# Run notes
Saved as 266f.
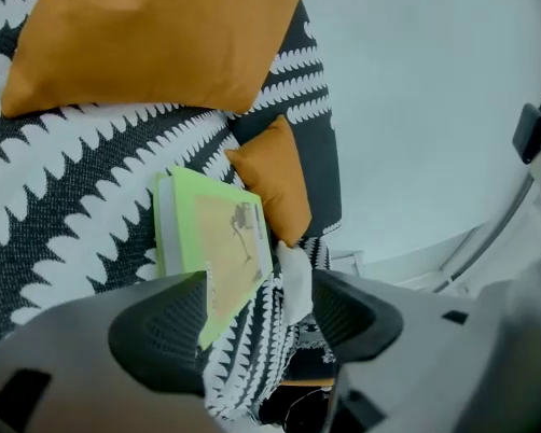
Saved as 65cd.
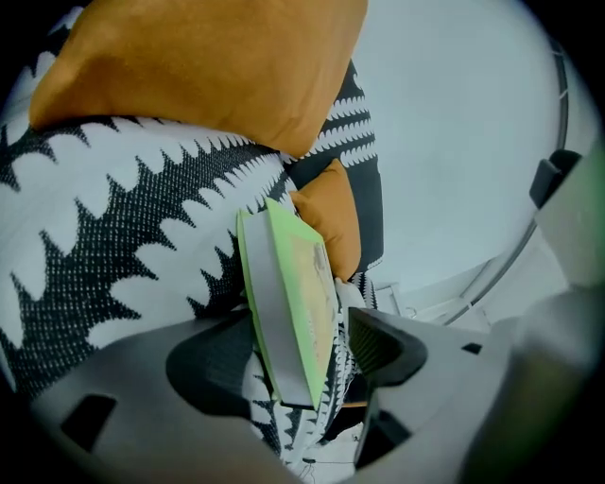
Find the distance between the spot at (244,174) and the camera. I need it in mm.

~142 millimeters

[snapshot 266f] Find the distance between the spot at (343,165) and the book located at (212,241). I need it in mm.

~615 millimeters

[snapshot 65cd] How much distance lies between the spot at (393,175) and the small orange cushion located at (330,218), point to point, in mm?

~377 millimeters

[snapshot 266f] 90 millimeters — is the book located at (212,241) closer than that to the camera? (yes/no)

no

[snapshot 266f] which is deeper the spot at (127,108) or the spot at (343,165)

the spot at (343,165)

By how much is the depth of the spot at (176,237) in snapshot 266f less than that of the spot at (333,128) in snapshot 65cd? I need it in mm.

194 millimeters

